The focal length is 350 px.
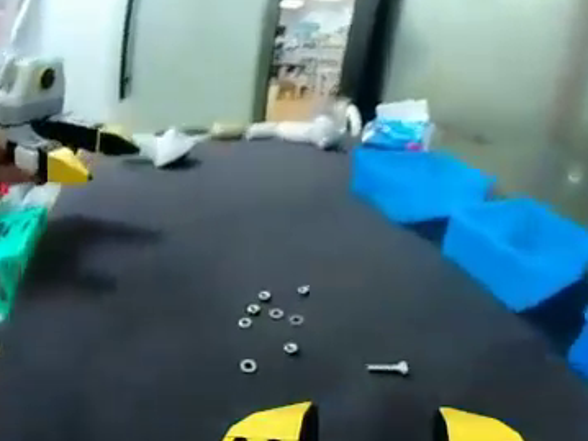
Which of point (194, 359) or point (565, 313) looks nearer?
point (194, 359)

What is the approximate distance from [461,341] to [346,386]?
0.10 meters

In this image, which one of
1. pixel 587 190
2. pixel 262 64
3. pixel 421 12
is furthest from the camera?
pixel 262 64

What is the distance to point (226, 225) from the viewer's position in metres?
0.36

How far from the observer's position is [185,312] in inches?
9.41

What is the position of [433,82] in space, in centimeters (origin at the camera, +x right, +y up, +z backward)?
(29.3, 31.3, -68.5)

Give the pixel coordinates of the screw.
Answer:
(388, 368)

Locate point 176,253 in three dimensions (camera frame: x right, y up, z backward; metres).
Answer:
(-0.109, -0.028, -0.305)

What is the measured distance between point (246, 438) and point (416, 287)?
234 millimetres

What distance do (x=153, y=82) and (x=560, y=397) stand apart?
1.85 m

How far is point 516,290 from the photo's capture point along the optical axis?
0.812ft

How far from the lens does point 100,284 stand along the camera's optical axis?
0.838ft

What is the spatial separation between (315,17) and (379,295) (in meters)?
1.75

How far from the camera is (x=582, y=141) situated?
38.7 centimetres

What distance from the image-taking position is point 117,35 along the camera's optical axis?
4.520ft

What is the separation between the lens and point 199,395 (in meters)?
0.18

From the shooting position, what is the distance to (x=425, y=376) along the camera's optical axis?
7.60 inches

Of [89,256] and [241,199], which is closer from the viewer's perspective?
[89,256]
